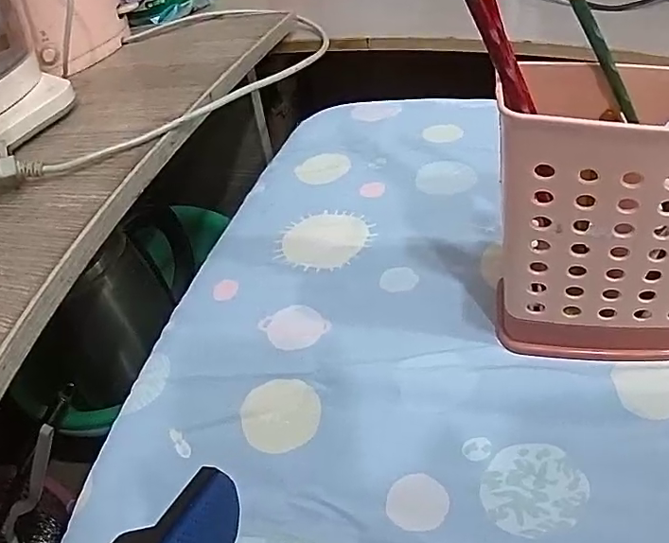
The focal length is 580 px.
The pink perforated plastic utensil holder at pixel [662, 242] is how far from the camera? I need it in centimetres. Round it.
I'd say 24 cm.
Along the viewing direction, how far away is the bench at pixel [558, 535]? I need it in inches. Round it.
Approximately 9 in.
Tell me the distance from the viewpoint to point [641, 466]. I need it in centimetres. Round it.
Close to 24 cm.
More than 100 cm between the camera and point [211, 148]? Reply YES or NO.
NO
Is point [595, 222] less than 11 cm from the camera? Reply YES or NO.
NO
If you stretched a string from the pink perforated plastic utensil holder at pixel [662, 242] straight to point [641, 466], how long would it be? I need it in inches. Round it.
That's roughly 4 in.
